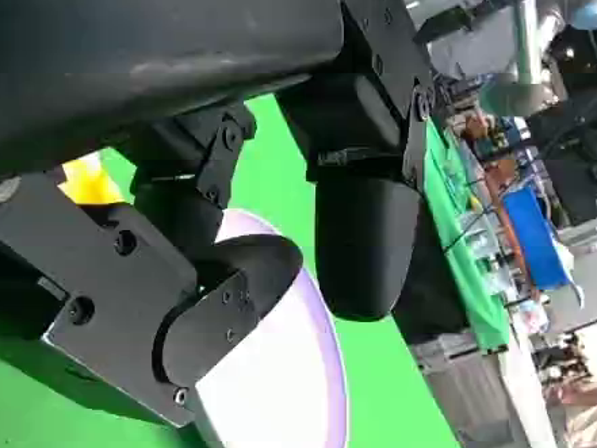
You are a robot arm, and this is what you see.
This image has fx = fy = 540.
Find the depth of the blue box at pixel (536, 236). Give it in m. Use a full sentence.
The distance from the camera to the blue box at pixel (536, 236) is 1.184 m.
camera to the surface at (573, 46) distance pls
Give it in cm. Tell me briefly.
The surface at (573, 46) is at a depth of 545.8 cm.
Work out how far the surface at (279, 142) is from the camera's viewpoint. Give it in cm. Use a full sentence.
In camera coordinates, the surface at (279, 142) has a depth of 61.0 cm.
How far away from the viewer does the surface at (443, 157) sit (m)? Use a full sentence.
The surface at (443, 157) has a depth from the camera of 1.368 m.
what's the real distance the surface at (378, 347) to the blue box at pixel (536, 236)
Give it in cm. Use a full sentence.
The segment joining the surface at (378, 347) and the blue box at pixel (536, 236) has a length of 72.7 cm.
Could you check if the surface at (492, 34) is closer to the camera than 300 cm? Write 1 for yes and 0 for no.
1
